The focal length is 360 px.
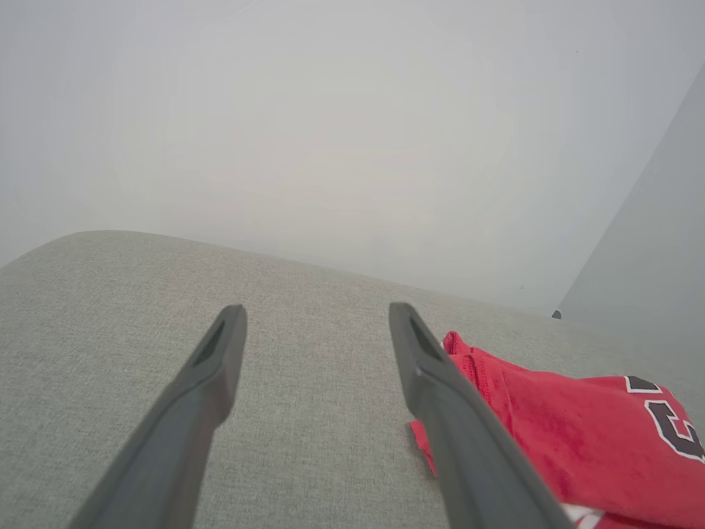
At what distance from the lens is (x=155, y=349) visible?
10.68 inches

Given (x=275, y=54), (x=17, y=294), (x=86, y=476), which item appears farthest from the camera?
(x=275, y=54)

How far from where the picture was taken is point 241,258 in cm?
44.5

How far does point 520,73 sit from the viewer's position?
58.2cm

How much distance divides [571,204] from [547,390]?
0.553 m

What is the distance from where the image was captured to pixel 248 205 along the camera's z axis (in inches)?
26.34

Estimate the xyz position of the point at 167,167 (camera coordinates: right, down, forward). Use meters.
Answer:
(-0.341, -0.179, 0.632)

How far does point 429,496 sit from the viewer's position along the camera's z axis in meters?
0.228

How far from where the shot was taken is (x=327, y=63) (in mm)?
561

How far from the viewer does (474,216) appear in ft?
2.283

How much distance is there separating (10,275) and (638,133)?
0.919 m

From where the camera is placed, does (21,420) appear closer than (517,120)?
Yes

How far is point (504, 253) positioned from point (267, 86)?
1.770 feet

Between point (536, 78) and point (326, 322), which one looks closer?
point (326, 322)

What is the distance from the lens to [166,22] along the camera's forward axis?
52.8cm

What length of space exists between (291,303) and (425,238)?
1.344ft

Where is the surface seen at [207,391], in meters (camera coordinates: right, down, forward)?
(-0.031, 0.028, 0.076)

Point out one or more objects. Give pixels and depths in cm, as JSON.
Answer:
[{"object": "garment", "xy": [588, 441], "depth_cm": 23.7}]
